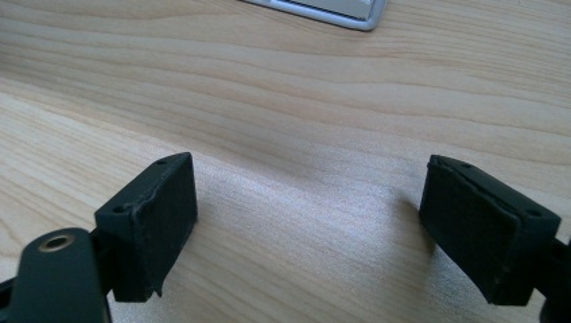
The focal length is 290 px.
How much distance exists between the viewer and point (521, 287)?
6.1 cm

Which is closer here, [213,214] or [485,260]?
[485,260]

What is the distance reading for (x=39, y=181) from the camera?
108mm

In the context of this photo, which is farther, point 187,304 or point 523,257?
point 187,304

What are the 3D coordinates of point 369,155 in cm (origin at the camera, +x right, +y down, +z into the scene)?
(3.3, -0.2, 11.3)

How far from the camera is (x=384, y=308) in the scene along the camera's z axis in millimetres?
89

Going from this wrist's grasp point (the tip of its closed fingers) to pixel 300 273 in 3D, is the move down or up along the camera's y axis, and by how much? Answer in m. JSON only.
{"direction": "down", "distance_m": 0.029}

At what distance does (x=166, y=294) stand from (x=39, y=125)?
0.090 meters

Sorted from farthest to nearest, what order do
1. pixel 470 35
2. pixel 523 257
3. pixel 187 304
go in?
pixel 470 35 → pixel 187 304 → pixel 523 257

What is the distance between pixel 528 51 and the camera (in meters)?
0.139

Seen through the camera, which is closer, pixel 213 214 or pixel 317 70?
pixel 213 214

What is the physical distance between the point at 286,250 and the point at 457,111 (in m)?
0.092

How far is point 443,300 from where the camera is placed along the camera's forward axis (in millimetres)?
90

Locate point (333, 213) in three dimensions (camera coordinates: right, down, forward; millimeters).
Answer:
(17, 18, 103)

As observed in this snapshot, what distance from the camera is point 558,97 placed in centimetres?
12.6

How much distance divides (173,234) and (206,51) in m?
0.095

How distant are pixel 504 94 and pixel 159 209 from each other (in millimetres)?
144

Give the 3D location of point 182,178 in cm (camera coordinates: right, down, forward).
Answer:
(-2.8, 0.5, 8.0)

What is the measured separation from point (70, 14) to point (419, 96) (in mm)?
177

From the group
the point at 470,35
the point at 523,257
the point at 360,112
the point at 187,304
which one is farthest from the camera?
the point at 470,35

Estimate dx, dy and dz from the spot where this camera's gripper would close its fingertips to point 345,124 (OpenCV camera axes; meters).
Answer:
(0.016, -0.022, 0.007)

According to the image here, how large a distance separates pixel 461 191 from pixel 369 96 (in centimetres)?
6.4

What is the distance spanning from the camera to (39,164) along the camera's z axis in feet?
0.365

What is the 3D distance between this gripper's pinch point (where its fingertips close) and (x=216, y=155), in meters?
0.036

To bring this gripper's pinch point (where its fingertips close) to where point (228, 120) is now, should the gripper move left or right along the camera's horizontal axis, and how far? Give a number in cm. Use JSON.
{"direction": "left", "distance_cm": 3.2}

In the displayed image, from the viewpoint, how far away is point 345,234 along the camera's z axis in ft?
0.325

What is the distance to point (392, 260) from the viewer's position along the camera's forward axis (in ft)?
0.312
